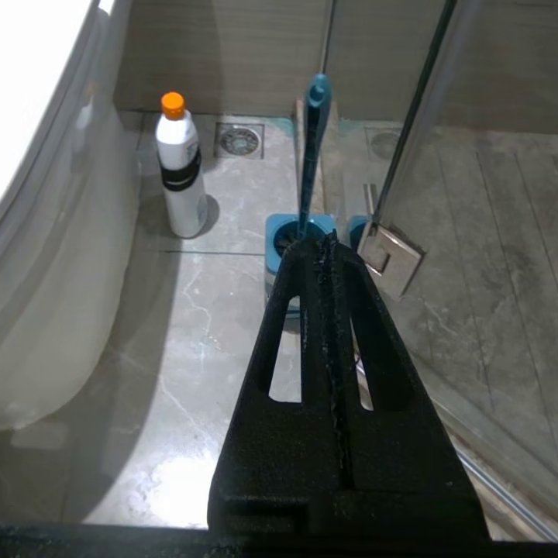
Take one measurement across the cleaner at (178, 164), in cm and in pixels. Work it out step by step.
Real size ≈ 5.5 cm
Edges: (160, 167), (199, 161)
Apparent size = sqrt((199 - 160)^2 + (167 - 161)^2) = 39 px
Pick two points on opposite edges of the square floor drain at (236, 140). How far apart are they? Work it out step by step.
Real size ≈ 8.7 cm
Edges: (214, 140), (262, 141)
Apparent size = sqrt((262 - 214)^2 + (141 - 140)^2) = 48 px
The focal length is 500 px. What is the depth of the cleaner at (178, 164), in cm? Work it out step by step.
Depth = focal length * real size / apparent size = 500 * 5.5 / 39 = 70.5 cm
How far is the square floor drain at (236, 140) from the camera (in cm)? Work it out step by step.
Depth = focal length * real size / apparent size = 500 * 8.7 / 48 = 90.6 cm
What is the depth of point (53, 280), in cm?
54.0
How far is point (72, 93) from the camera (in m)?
0.439
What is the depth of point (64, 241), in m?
0.558
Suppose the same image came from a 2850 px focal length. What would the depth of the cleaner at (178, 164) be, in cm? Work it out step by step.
Depth = focal length * real size / apparent size = 2850 * 5.5 / 39 = 401.9 cm
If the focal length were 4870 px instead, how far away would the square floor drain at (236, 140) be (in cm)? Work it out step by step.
Depth = focal length * real size / apparent size = 4870 * 8.7 / 48 = 882.7 cm
